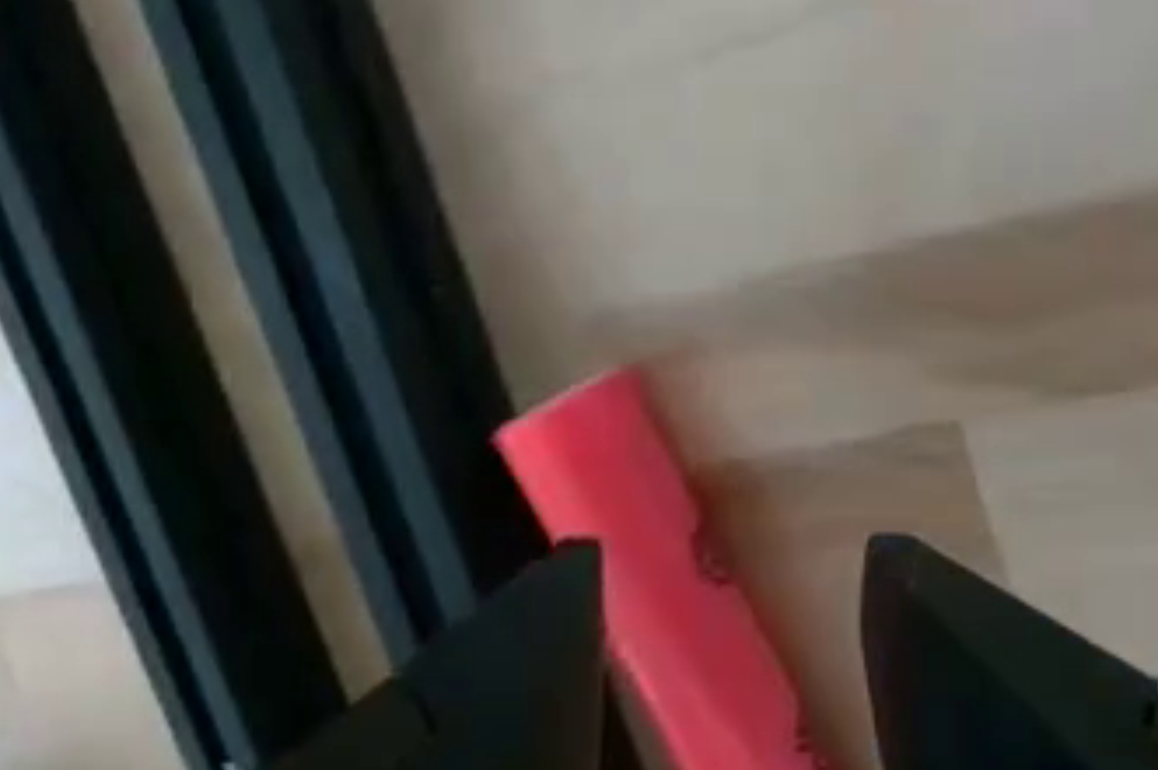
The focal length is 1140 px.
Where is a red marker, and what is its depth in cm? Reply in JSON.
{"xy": [687, 666], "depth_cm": 14.1}
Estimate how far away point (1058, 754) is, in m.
0.064
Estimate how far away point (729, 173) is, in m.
0.131
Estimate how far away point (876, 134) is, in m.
0.122
